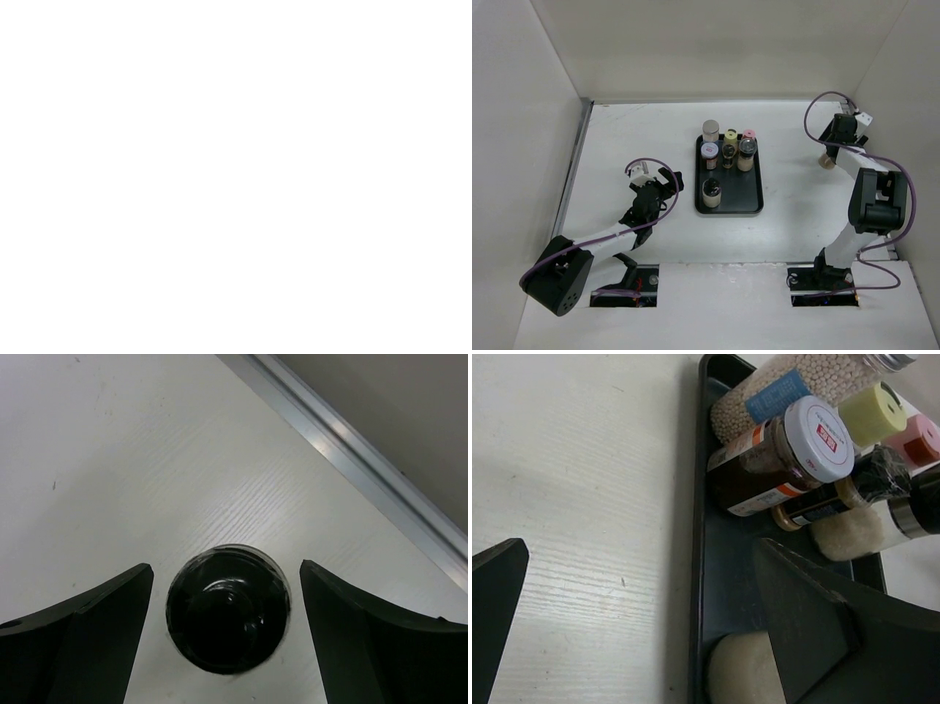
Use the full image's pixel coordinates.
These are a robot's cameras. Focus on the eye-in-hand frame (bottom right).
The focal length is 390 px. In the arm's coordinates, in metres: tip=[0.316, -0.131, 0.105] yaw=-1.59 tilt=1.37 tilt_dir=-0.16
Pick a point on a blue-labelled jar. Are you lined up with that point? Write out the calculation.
Blue-labelled jar: at (815, 361)
Spot straight below the gripper: (548, 592)
Offset right in the image ≈ 0.128 m
Offset up in the image ≈ 0.151 m
Image right, in the arm's axes = (cos(yaw), sin(yaw)) = (cos(-1.59), sin(-1.59)) = (-0.019, -1.000)
Image up, in the arm's axes = (-sin(yaw), cos(yaw)) = (1.000, -0.019)
Move = offset right · image right + offset up · image up = 0.128 · (-0.019, -1.000) + 0.151 · (1.000, -0.019) = (0.149, -0.131) m
Target = tip + move = (0.316, -0.131) + (0.149, -0.131) = (0.465, -0.262) m
Length of the move = √(0.149² + (-0.131)²) = 0.198 m
Lined up (within 0.02 m)? 0.198 ≥ 0.02, so no
